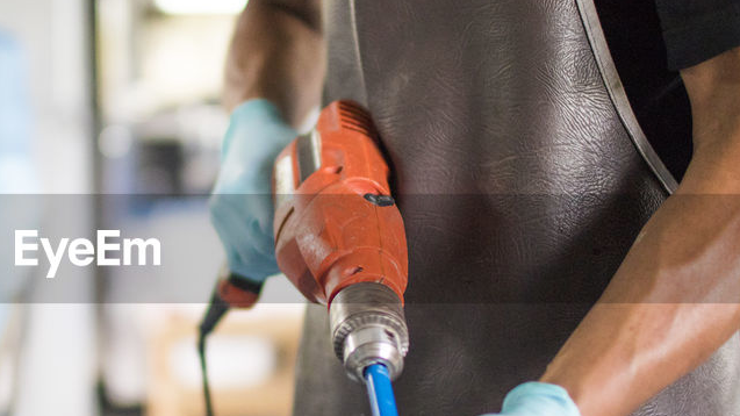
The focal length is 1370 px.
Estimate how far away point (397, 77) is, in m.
0.90
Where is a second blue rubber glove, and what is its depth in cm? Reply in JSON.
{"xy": [249, 187], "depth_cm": 102.1}
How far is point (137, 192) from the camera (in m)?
3.79
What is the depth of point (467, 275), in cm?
88.7
